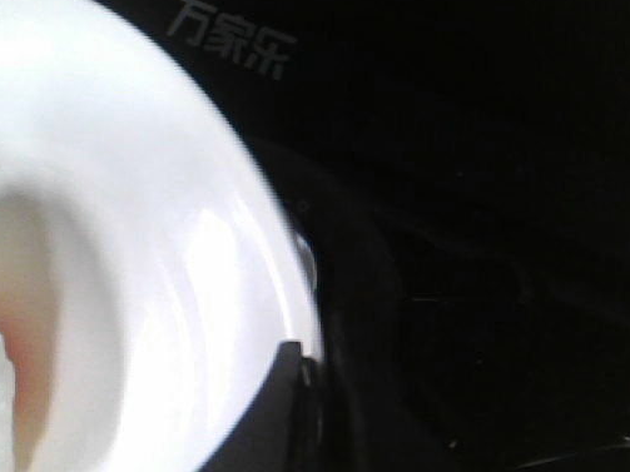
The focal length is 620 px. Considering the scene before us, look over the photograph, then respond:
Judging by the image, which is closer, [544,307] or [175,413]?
[175,413]

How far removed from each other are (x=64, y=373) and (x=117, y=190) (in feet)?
0.147

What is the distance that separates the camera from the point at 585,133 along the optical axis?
7.08 inches

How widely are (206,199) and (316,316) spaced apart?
38mm

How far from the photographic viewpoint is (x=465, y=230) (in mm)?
180

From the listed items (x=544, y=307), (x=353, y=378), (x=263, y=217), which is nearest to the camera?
(x=353, y=378)

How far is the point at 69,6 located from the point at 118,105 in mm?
22

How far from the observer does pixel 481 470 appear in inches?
6.79

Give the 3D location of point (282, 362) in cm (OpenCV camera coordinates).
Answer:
(-0.4, 1.7, 8.4)

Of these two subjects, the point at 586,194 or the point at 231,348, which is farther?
the point at 586,194

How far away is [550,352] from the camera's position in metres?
0.170

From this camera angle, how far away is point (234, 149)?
0.407 ft

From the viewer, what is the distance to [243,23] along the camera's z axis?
0.619 feet

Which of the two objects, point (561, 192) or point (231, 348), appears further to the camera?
point (561, 192)

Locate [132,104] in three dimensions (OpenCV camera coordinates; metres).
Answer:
(-0.040, -0.029, 0.133)

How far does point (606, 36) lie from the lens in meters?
0.181

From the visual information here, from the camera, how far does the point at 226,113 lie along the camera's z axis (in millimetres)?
189

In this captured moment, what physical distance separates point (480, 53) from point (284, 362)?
0.138m

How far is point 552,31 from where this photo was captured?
0.184 metres

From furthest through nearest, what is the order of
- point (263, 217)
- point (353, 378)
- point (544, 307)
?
point (544, 307), point (263, 217), point (353, 378)

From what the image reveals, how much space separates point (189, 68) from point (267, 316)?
0.115 meters

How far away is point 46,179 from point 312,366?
97 millimetres

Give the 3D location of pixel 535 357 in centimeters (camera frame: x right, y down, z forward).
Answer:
(6.0, 3.3, 17.1)
